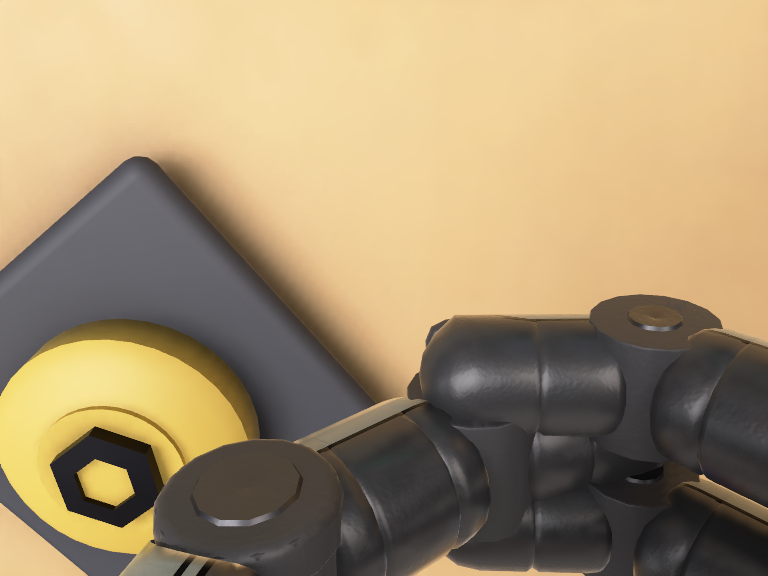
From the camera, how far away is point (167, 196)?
0.226 metres

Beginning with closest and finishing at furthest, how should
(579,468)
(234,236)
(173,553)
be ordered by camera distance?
1. (173,553)
2. (579,468)
3. (234,236)

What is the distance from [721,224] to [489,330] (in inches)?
7.16

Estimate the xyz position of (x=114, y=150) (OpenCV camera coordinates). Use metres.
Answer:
(-0.089, -0.045, 0.240)

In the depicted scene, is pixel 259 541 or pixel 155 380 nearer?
pixel 259 541

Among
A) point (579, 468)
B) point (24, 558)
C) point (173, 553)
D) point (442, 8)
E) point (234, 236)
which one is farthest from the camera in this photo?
point (24, 558)

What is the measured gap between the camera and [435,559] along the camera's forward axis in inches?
3.53

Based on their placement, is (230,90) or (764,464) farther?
(230,90)

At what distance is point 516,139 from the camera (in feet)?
0.767

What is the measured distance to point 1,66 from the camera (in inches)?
9.07

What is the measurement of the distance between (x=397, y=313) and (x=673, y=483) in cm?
16.6

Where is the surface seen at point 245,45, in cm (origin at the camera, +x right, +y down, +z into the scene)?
(-4.3, -7.5, 22.5)

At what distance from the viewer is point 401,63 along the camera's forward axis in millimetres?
226

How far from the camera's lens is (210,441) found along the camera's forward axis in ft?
0.765

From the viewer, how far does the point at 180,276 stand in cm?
23.4

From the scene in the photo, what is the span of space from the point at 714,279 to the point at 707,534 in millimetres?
180

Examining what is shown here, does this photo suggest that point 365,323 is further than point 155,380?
Yes

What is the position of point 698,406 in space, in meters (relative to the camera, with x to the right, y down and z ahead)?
(0.035, 0.013, 0.082)

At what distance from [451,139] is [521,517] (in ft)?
0.517

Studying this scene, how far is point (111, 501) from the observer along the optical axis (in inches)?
9.21

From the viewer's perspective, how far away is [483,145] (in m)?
0.235

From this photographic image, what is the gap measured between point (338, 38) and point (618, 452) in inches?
6.65

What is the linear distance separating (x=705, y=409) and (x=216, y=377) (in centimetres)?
17.9
